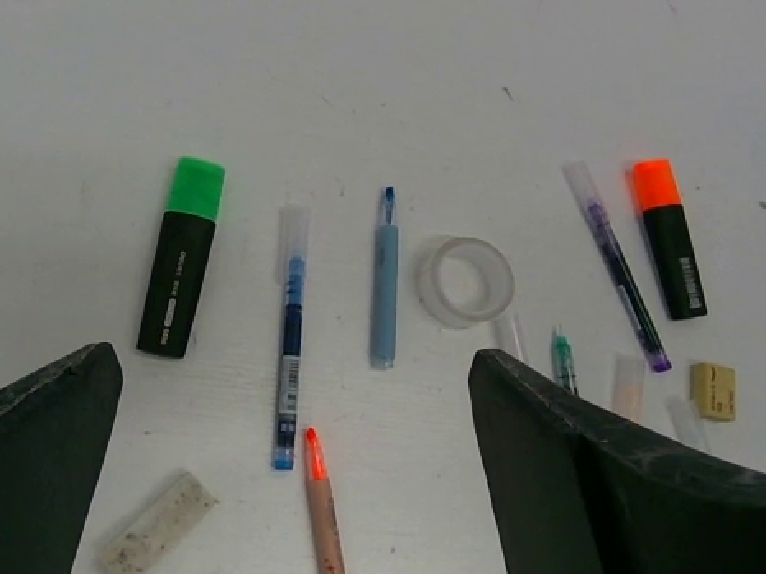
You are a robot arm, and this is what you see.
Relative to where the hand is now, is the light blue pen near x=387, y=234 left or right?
Right!

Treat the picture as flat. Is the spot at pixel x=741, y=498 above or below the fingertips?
Below.

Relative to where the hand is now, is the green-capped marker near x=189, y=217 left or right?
Left!

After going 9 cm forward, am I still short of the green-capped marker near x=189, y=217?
Yes.

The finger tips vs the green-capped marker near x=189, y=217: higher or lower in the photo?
Lower.

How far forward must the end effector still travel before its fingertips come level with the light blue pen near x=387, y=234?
Roughly 176 mm.

